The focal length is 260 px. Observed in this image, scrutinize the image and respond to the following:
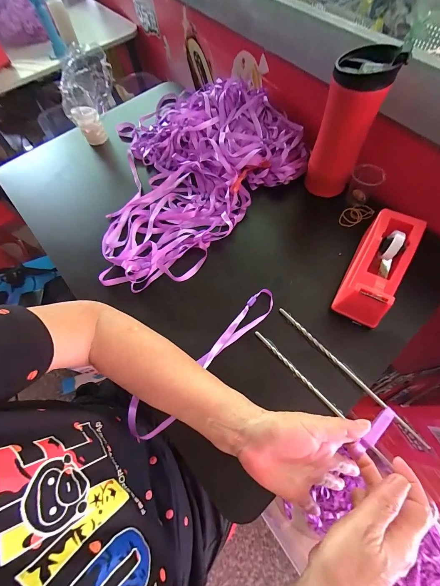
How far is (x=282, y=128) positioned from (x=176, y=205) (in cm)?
25.4

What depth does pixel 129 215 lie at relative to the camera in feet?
1.54

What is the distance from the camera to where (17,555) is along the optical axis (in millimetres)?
164

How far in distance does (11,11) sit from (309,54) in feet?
3.94

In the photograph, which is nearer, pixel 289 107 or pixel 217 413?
pixel 217 413

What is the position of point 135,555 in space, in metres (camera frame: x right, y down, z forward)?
(-0.073, 0.227, 0.224)

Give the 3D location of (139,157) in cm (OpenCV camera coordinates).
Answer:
(-17.6, -29.6, 55.3)

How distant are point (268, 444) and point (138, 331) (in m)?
0.18

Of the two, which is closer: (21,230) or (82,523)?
(82,523)

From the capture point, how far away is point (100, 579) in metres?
0.19

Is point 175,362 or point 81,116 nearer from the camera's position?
point 175,362

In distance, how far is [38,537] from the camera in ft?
0.59

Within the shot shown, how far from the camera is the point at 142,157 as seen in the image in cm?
54.8

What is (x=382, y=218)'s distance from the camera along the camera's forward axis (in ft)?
1.17

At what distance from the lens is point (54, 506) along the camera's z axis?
19.6 cm

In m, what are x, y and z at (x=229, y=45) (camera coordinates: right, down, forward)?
(0.028, -0.710, 0.727)

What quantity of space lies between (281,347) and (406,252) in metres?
0.20

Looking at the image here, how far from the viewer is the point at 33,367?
0.23 meters

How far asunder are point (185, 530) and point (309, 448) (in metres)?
0.25

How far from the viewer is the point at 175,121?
0.52 metres

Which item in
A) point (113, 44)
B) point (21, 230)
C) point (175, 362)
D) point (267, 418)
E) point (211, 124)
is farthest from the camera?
point (21, 230)

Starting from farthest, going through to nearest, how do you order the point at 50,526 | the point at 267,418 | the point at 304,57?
the point at 304,57 → the point at 267,418 → the point at 50,526

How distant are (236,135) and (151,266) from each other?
294 millimetres
